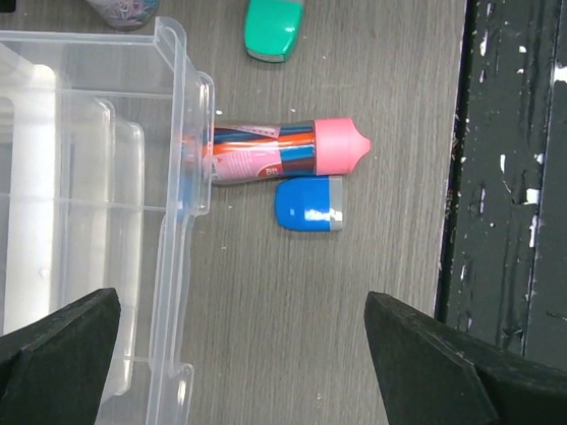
The green eraser is at a depth of 0.345 m.
The lateral move that lines the hand up with the green eraser is 0.025 m right.
